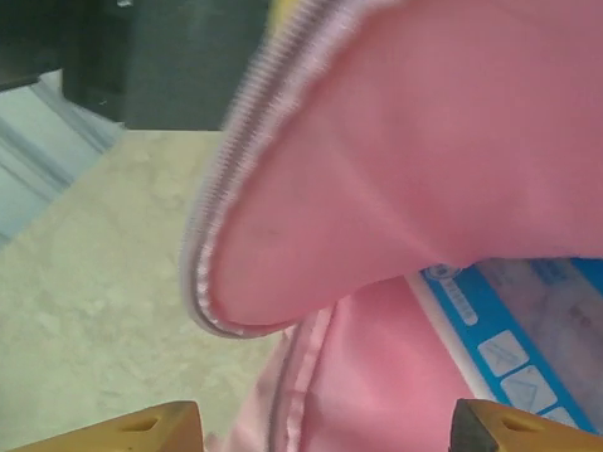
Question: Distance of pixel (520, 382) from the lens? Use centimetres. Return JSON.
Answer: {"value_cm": 20.0}

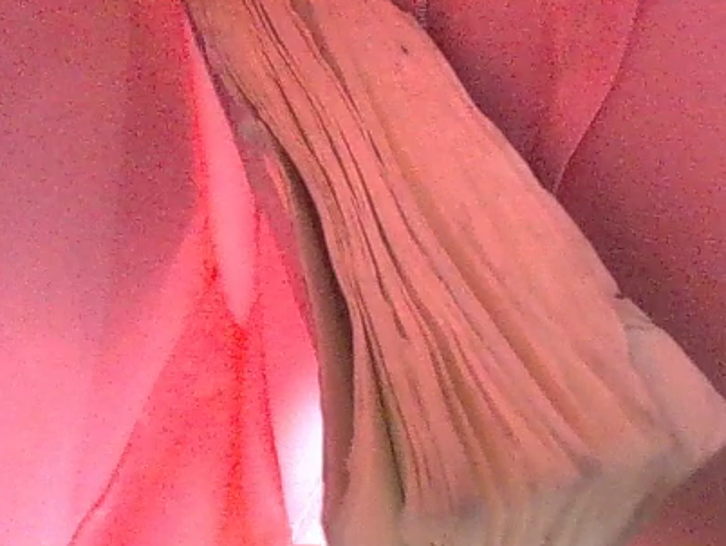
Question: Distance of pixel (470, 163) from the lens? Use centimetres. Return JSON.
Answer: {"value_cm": 7.8}

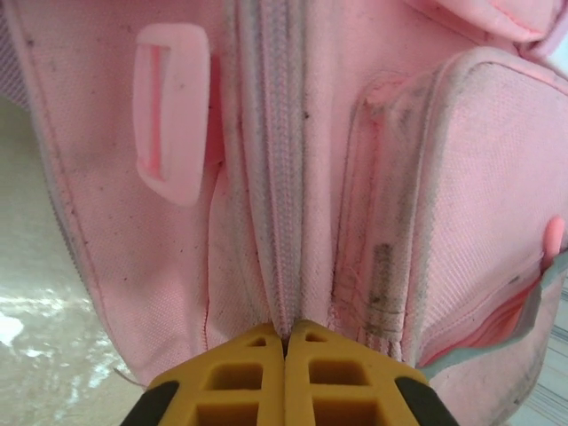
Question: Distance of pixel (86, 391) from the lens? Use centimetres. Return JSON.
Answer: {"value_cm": 15.0}

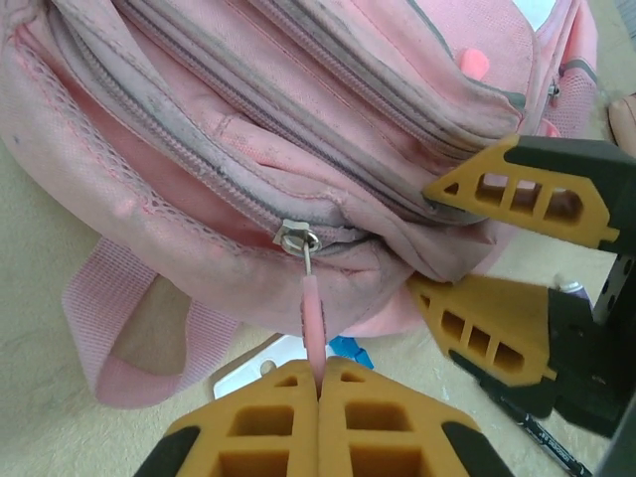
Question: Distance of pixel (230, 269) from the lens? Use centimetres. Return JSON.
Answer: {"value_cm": 12.0}

